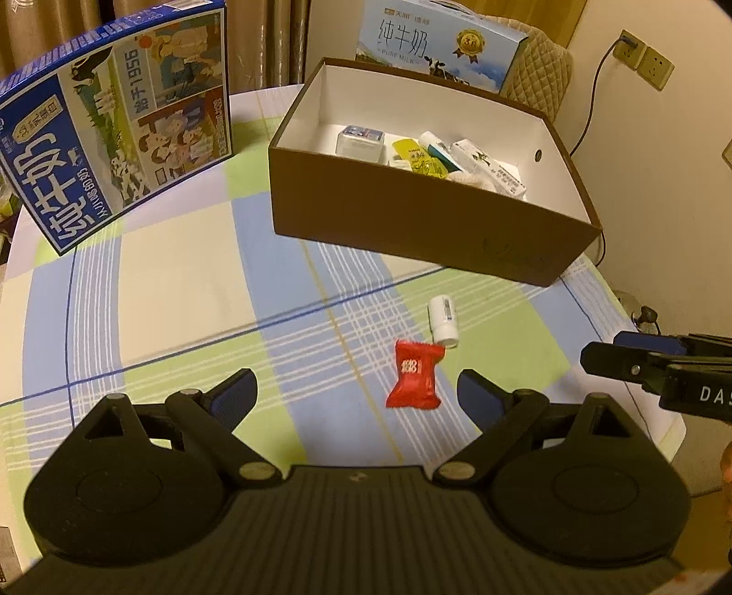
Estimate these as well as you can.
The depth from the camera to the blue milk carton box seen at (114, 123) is twenty-six centimetres.
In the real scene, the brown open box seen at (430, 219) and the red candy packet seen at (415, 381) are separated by fifteen centimetres, point to point.
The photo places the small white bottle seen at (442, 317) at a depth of thirty-three centimetres.
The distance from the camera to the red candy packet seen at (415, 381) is thirty centimetres.
